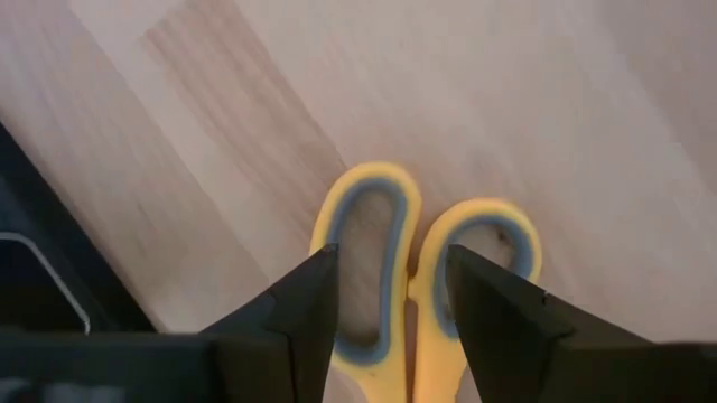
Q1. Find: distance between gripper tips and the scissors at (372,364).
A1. The gap is 37 mm.

